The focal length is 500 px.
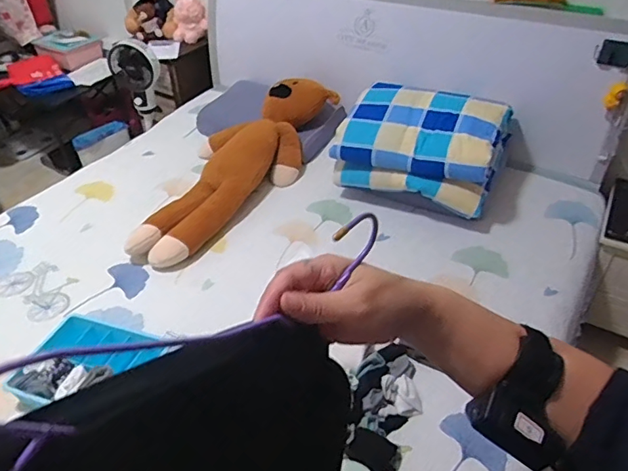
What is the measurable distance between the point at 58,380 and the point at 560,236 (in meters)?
1.480

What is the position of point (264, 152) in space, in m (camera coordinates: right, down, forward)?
(-0.173, -0.295, 1.759)

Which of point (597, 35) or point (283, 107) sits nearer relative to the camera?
point (597, 35)

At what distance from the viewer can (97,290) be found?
4.726ft

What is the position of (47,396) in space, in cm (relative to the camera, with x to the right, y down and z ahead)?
(-58.0, 34.9, 110.6)

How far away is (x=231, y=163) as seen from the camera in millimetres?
1640

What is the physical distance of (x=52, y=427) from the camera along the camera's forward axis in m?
0.242

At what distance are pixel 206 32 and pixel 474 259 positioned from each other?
160.9cm

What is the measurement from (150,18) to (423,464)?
2167mm

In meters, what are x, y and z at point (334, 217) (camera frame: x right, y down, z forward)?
(0.072, -0.061, 1.700)

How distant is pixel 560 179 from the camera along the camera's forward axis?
175.2 cm

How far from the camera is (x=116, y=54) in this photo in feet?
7.076

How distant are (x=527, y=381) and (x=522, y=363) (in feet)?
0.046

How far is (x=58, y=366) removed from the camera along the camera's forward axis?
1.163 meters

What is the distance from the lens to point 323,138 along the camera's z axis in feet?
6.648

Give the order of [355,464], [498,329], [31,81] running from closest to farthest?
[498,329]
[355,464]
[31,81]

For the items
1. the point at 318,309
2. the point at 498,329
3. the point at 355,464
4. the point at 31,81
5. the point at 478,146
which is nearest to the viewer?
the point at 318,309

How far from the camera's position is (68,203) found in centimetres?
175.4

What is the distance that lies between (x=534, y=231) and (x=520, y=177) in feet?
0.680

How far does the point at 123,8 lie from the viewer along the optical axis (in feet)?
8.175

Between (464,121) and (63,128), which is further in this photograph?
(63,128)

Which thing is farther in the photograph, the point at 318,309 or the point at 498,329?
the point at 498,329

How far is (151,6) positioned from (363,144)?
1400 mm
